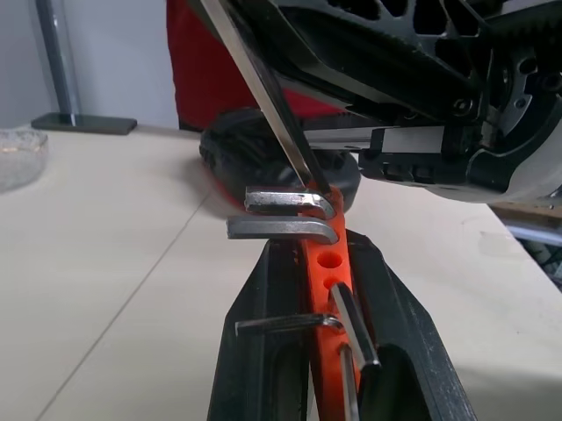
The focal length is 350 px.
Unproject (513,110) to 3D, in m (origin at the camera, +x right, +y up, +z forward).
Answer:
(0.062, 0.027, 0.091)

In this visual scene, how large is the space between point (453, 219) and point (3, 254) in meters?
0.494

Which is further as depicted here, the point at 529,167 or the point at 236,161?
the point at 236,161

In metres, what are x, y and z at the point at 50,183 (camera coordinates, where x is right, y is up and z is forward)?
(-0.286, 0.035, 0.424)

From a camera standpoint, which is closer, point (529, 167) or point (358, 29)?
point (358, 29)

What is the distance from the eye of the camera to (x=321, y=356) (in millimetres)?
61

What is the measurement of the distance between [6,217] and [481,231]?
21.20 inches

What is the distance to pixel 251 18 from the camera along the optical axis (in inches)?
2.46

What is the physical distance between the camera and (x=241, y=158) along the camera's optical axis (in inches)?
15.69

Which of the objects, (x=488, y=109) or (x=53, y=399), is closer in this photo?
(x=488, y=109)

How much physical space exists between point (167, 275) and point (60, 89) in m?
0.738

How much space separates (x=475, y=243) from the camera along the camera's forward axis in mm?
404

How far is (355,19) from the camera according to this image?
2.50 inches

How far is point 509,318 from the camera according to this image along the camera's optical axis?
0.966 ft

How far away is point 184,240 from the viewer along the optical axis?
1.146ft

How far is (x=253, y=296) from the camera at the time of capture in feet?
0.223

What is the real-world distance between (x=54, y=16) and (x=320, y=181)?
3.081 feet

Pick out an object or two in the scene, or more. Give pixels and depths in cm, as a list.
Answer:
- holder [325,289]: 6.6 cm
